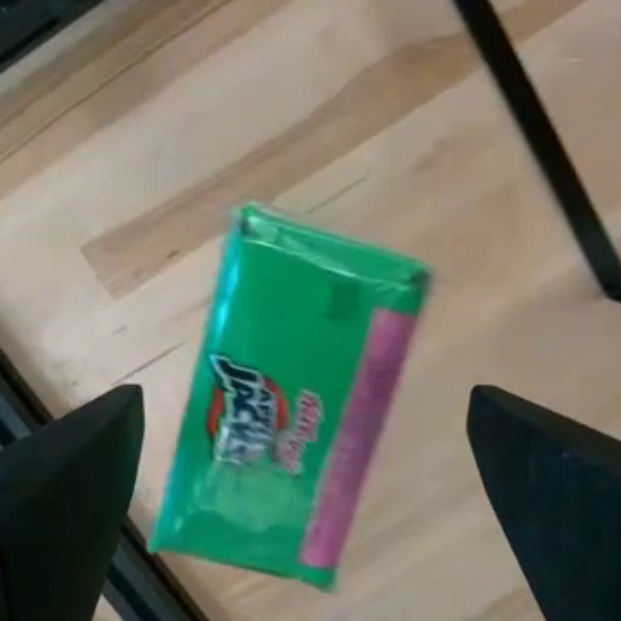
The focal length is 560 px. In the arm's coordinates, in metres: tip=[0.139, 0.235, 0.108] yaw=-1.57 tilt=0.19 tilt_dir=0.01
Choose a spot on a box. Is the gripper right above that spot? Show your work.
Box: at (290, 407)
Where the gripper would land: (313, 412)
Error right in the picture ≈ -0.005 m
Error up in the picture ≈ 0.003 m
Picture right, in the arm's axes = (cos(yaw), sin(yaw)) = (cos(-1.57), sin(-1.57)) = (0.001, -1.000)
Picture up, in the arm's axes = (-sin(yaw), cos(yaw)) = (1.000, 0.001)
Move = error right × picture right + error up × picture up = -0.005 × (0.001, -1.000) + 0.003 × (1.000, 0.001) = (0.003, 0.005) m
New position = tip + move = (0.139, 0.235) + (0.003, 0.005) = (0.142, 0.240) m
Length of the move = √(0.003² + 0.005²) = 0.006 m
Lined up (within 0.02 m)? 0.006 < 0.02, so yes
